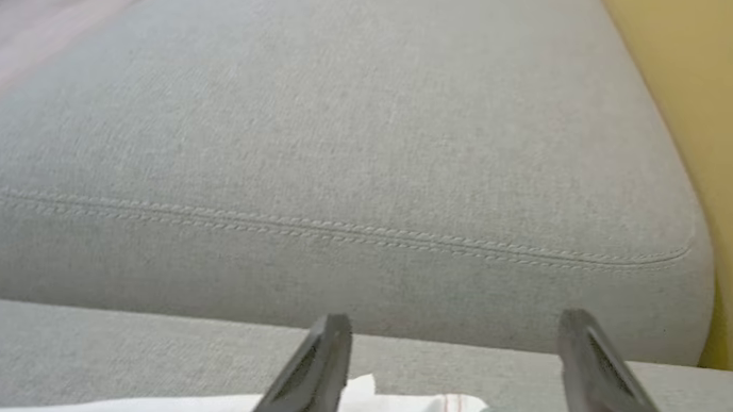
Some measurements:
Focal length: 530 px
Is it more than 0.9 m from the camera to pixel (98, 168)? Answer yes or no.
no
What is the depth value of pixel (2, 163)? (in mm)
about 368 mm
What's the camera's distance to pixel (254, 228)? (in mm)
about 333 mm
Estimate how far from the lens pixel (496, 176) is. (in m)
about 0.338 m
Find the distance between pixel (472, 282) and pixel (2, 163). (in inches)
about 12.0 in
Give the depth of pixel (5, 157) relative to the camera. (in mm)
about 371 mm
